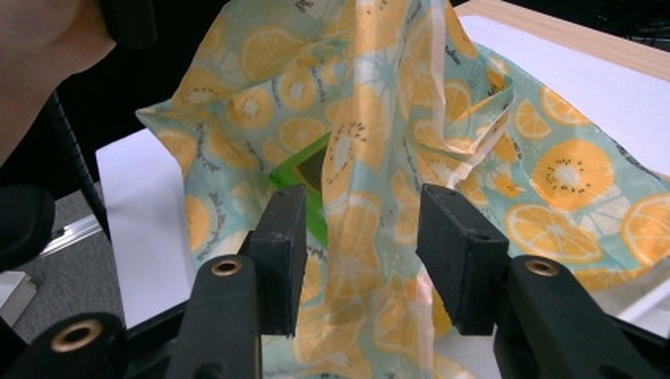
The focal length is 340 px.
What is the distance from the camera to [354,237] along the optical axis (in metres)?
0.107

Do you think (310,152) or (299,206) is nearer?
(299,206)

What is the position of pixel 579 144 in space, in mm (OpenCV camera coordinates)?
(164, -30, 229)

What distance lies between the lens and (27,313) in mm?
982

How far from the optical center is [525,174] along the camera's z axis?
0.244 metres

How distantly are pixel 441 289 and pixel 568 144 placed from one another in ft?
0.676

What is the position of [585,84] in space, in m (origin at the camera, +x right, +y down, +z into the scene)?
(0.250, -0.104, 0.339)

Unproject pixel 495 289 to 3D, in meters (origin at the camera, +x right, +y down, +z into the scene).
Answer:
(0.034, 0.022, 0.073)

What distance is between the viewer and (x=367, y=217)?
0.106 m

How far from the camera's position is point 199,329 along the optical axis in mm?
53

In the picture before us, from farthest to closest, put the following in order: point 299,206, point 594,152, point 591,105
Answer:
point 591,105
point 594,152
point 299,206

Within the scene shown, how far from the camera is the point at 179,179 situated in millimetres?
327

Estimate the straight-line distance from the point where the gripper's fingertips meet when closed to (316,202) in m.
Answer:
0.147

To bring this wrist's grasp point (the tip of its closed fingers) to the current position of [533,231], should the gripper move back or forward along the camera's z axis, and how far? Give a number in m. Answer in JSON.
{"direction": "forward", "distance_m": 0.105}

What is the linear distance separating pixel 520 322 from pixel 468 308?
1.5 cm

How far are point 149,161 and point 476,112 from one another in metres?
0.309

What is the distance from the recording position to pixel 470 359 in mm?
192

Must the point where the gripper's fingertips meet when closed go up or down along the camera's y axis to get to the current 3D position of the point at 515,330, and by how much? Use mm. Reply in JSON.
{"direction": "down", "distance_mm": 22}

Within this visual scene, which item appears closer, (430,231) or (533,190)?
(430,231)

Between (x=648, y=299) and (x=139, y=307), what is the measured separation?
306 mm

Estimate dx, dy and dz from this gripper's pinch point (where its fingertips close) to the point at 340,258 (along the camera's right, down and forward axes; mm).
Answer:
(-7, 16, -3)

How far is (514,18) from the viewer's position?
48.5 centimetres

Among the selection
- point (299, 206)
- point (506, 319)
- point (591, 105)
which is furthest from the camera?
point (591, 105)

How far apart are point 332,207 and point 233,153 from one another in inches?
7.37

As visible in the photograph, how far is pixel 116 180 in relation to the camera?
1.103 ft

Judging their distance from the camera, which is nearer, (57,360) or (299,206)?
(57,360)

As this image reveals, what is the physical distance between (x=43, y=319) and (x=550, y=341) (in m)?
1.296
